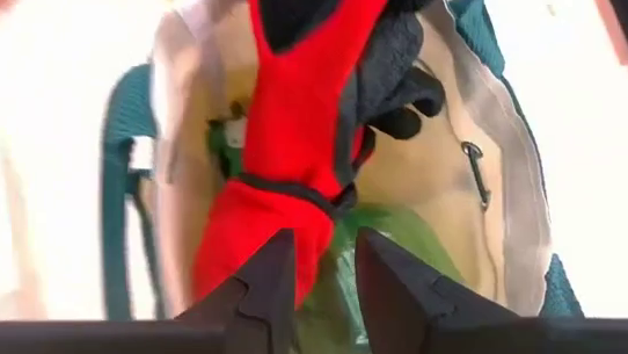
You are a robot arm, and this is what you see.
- I need to know if the point at (340, 253) is closer than 30cm to the camera.
Options: Yes | No
- Yes
- How far away from the viewer does the point at (217, 212) sit?
Options: 15cm | 2cm | 3cm | 7cm
- 15cm
- Need the closer of the point at (37, 43) and the point at (517, 84) to the camera.
Options: the point at (37, 43) | the point at (517, 84)
- the point at (37, 43)
